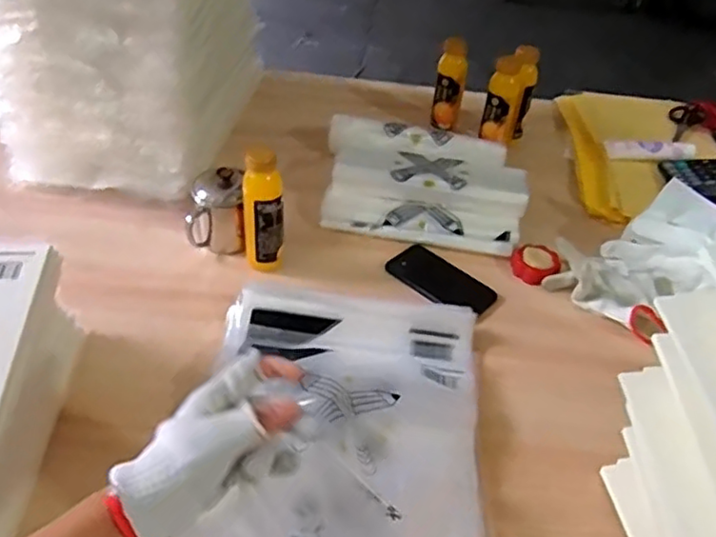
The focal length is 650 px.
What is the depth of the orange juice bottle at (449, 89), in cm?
115.7
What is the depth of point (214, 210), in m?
0.885
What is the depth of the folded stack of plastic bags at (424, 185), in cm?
102.7
